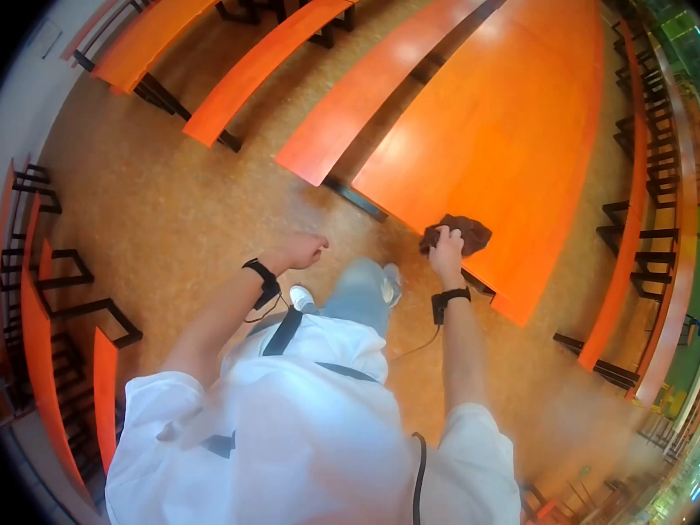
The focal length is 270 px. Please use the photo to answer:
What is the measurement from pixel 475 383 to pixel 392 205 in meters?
0.472

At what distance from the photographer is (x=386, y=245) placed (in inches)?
57.45

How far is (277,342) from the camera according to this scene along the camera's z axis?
1.384ft

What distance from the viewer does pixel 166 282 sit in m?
1.414

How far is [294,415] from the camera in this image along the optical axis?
26.0 centimetres

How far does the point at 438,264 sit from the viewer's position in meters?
0.589

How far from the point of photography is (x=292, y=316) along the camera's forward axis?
487 millimetres

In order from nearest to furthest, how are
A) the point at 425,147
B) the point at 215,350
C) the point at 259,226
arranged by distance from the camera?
the point at 215,350 < the point at 425,147 < the point at 259,226

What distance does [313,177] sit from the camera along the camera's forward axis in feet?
3.459

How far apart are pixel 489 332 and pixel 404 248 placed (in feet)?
2.391

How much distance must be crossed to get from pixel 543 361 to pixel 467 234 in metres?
1.436

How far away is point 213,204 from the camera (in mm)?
1435

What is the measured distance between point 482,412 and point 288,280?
129.4 cm

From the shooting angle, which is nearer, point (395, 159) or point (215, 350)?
point (215, 350)

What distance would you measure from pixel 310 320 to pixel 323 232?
3.353 feet

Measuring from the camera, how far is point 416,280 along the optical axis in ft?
4.633

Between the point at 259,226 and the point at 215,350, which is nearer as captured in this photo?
the point at 215,350

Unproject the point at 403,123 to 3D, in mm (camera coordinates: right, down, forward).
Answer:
(144, -391, 669)

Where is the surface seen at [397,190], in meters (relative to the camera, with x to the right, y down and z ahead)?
(0.122, -0.189, 0.672)

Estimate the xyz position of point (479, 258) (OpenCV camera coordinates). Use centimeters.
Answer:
(36.1, -1.1, 68.6)

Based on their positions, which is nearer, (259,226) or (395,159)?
(395,159)

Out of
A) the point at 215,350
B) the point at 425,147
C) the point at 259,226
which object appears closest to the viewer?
the point at 215,350

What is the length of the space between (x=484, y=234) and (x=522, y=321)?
64.7cm
